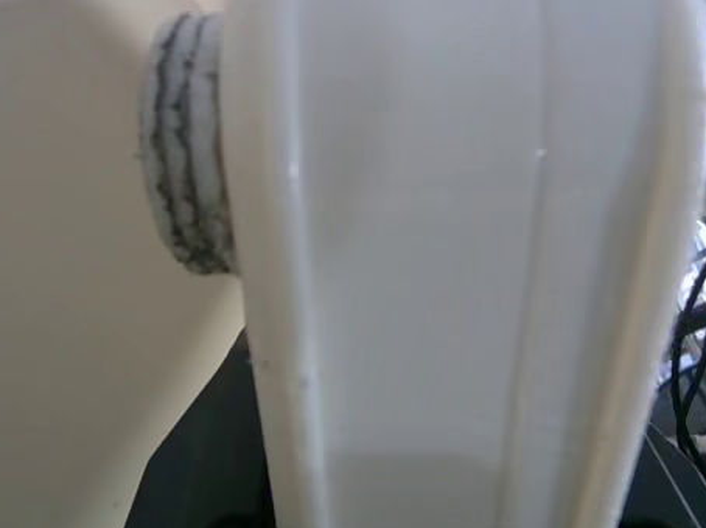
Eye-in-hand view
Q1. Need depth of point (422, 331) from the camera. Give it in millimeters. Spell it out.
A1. fifty-four millimetres

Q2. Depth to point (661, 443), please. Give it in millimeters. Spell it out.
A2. sixty-seven millimetres

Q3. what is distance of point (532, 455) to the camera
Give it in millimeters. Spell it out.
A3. fifty-six millimetres

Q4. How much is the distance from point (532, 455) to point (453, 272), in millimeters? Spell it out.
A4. nineteen millimetres

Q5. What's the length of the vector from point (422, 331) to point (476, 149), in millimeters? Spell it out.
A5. sixteen millimetres

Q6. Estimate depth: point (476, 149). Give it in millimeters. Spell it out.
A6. fifty-three millimetres

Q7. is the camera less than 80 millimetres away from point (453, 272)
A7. yes

